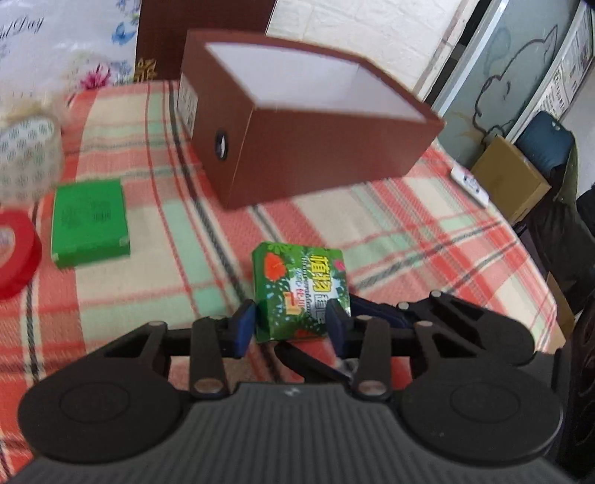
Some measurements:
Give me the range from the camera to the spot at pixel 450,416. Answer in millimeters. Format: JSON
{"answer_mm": 45}
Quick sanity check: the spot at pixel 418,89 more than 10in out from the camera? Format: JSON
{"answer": true}
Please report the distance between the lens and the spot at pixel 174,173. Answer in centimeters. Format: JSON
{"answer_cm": 24.1}
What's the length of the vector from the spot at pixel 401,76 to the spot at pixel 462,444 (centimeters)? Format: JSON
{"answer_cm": 77.1}
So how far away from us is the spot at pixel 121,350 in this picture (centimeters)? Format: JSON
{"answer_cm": 7.3}
